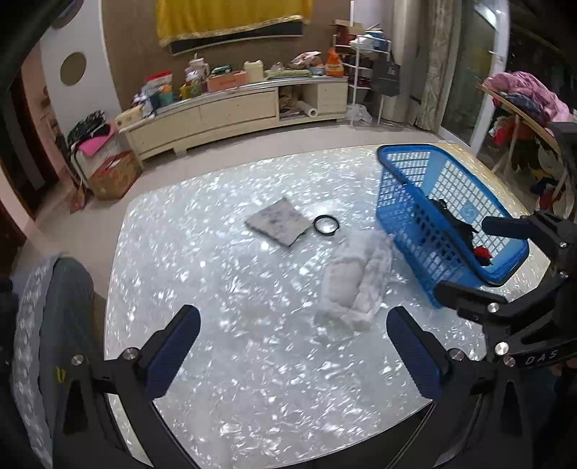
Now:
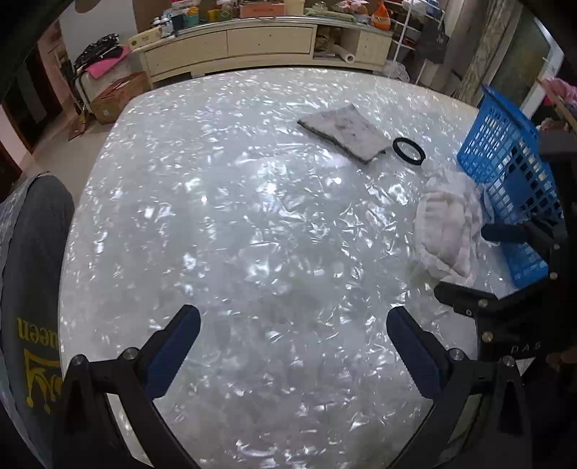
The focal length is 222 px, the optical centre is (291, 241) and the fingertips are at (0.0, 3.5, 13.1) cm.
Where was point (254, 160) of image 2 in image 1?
[218, 257]
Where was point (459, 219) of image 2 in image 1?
[354, 274]
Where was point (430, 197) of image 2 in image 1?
[335, 261]
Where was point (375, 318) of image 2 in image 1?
[293, 346]
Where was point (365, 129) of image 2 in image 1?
[290, 219]
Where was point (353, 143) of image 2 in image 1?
[280, 233]
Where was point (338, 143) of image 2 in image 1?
[270, 236]
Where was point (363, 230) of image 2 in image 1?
[285, 294]
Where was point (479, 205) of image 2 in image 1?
[388, 252]
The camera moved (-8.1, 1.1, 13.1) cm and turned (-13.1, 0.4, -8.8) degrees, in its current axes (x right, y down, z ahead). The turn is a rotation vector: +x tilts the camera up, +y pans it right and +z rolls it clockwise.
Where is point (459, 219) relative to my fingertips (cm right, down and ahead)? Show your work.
Match in image 1: (354, 274)
Lens distortion: too large to triangulate
Estimated depth ≈ 17.3 cm
Right of the camera ≈ 16.7 cm
Down from the camera ≈ -2.2 cm
Offset = (right, down, depth) - fingertips = (16.7, -2.2, 17.3) - (0.0, 3.5, 13.1) = (16.7, -5.7, 4.2) cm
Between the fingers? no
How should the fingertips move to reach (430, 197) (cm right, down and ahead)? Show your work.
Match in image 1: (335, 261)
Lens distortion: too large to triangulate
Estimated depth ≈ 19.6 cm
Right of the camera ≈ 14.5 cm
Down from the camera ≈ -4.6 cm
Offset = (right, down, depth) - fingertips = (14.5, -4.6, 19.6) - (0.0, 3.5, 13.1) = (14.5, -8.1, 6.5) cm
Between the fingers? no
